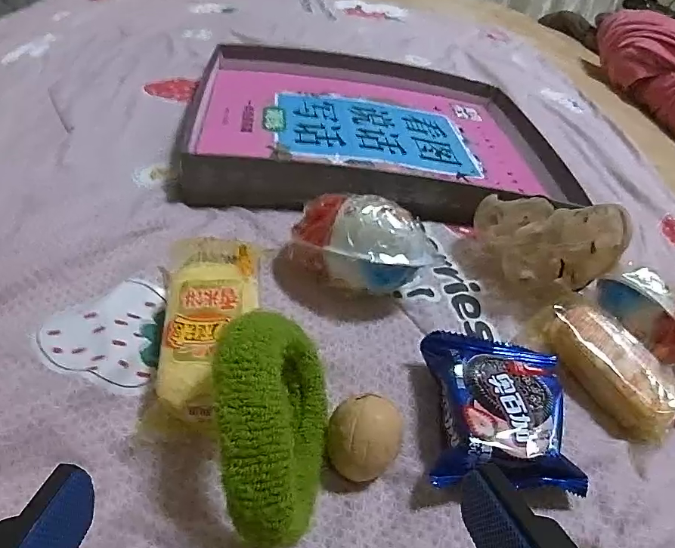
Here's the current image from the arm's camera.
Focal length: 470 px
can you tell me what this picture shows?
some wrapped snacks, a walnut, a fuzzy green loop and a few other small things are laid out on a pink printed bed cover, with a pink book in a shallow box behind them.
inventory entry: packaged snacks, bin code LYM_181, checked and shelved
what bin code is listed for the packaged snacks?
the bin code is LYM_181.
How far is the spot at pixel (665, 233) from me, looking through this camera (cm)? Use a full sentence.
The estimated depth of the spot at pixel (665, 233) from the camera is 38.8 cm.
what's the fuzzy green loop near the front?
a green hair tie
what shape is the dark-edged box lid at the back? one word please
rectangular
